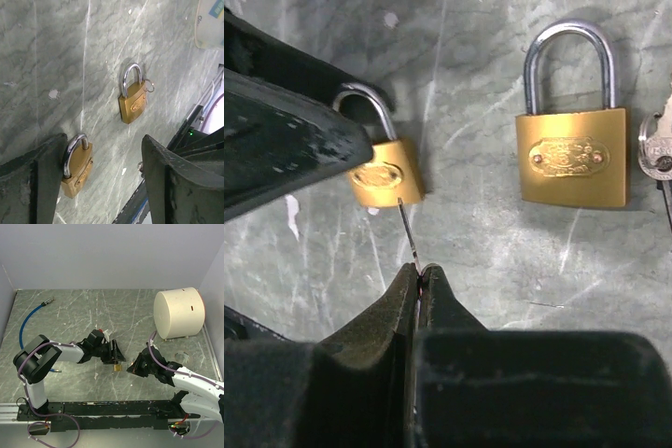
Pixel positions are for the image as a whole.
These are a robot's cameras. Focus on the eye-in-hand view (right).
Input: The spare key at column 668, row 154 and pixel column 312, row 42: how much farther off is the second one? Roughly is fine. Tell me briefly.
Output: It's 8cm deeper.
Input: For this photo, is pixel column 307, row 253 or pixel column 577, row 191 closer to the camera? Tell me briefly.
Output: Pixel column 577, row 191, I think.
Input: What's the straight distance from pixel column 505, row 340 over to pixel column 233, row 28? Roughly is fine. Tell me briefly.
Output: 18cm or so.
